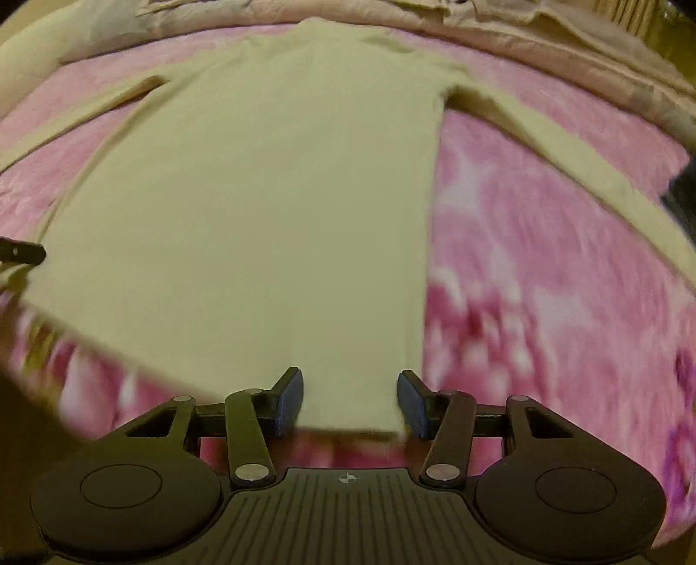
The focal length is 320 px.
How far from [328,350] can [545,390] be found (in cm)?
11.1

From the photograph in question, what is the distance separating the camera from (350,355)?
0.133 meters

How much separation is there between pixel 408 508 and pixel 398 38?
551 mm

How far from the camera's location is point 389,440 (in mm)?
117

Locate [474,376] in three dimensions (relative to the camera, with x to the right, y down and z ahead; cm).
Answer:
(6.3, 3.5, 14.3)

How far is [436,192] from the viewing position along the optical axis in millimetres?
198

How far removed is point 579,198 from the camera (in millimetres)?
205

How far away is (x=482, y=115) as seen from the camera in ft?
0.864

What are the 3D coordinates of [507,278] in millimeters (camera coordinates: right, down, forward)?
(93, -14, 166)

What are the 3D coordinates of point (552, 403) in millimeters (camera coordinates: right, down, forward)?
(106, 51, 133)

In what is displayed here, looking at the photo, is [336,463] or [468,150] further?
[468,150]

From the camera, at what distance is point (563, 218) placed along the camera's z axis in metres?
0.191

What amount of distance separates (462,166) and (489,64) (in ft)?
1.091

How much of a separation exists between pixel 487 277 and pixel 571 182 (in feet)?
0.507

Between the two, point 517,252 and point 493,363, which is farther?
point 517,252

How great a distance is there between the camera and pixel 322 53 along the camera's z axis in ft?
1.037

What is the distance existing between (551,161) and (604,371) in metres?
0.196

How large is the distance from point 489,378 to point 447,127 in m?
0.214

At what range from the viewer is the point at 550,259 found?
0.568 feet

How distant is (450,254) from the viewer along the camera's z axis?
6.93 inches

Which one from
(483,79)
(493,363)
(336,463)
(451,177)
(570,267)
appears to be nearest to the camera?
(336,463)

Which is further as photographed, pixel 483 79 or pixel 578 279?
pixel 483 79

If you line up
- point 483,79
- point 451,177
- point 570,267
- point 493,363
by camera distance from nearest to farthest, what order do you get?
point 493,363
point 570,267
point 451,177
point 483,79
